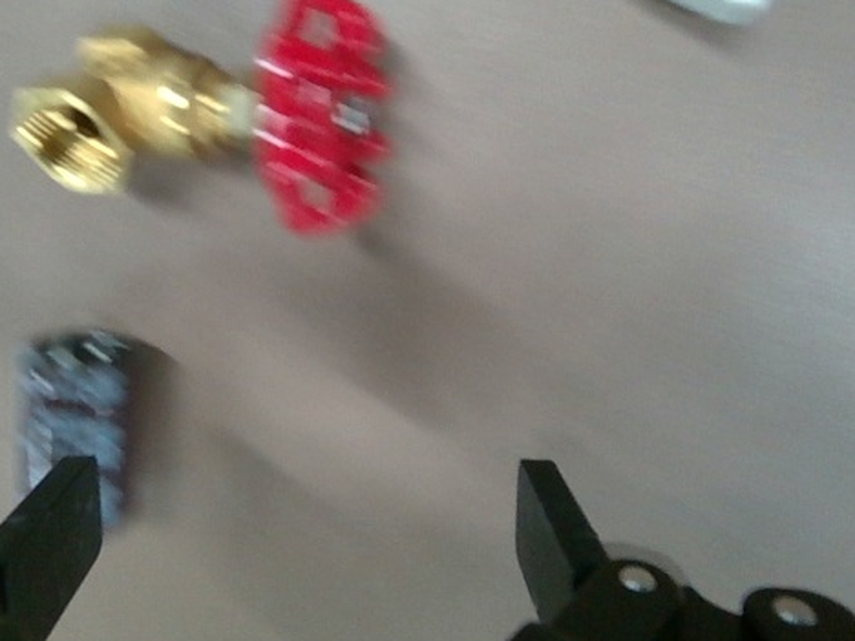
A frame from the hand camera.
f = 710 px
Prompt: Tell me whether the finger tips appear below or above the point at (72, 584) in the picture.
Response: The finger tips appear above the point at (72, 584) in the picture.

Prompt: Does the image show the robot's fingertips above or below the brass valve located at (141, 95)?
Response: The robot's fingertips appear below the brass valve located at (141, 95) in the image.

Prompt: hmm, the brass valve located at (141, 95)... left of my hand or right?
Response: In this image, the brass valve located at (141, 95) sits on the gripper's left.

